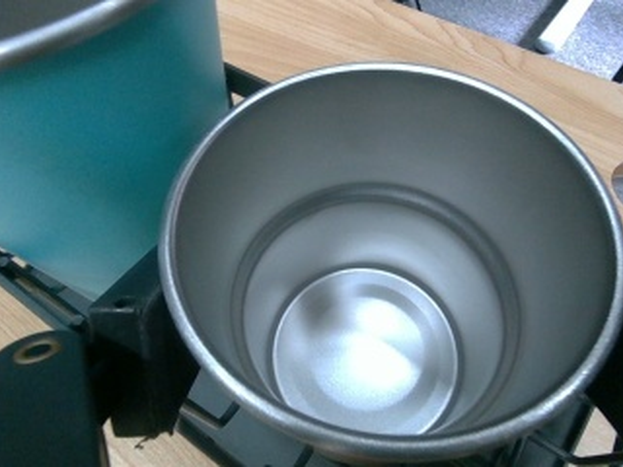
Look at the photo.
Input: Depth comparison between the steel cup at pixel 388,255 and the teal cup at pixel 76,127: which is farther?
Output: the steel cup
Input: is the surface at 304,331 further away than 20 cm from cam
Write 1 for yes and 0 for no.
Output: 0
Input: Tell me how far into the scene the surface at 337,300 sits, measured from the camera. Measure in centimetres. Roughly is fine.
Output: 13 cm
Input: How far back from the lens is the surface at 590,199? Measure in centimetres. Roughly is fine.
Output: 7 cm
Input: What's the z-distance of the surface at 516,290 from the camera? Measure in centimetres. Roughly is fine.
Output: 9 cm
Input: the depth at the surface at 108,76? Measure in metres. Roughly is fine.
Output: 0.06 m
